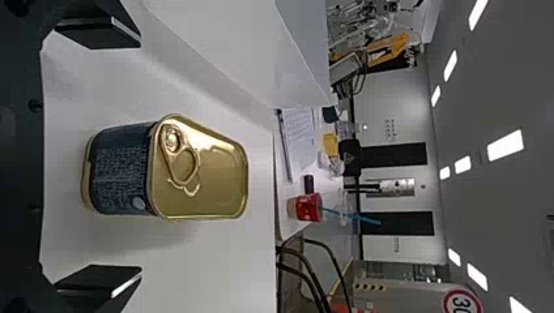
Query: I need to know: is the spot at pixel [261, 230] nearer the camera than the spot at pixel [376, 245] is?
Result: yep
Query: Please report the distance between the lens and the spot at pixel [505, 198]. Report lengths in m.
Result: 4.197 m
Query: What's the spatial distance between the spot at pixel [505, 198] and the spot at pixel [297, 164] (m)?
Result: 4.717 m
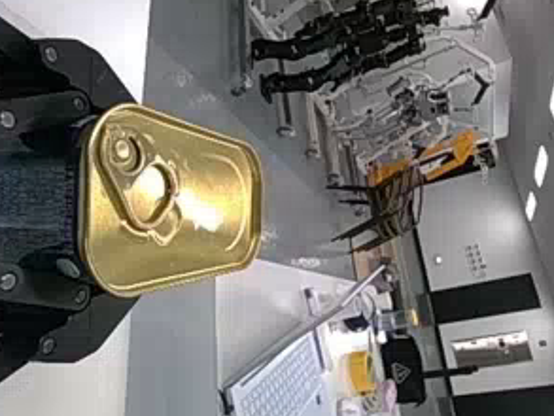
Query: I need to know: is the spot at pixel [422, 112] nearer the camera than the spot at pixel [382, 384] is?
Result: nope
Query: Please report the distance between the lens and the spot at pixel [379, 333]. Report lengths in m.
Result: 1.551 m
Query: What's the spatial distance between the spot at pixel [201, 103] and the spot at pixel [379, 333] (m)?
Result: 1.547 m
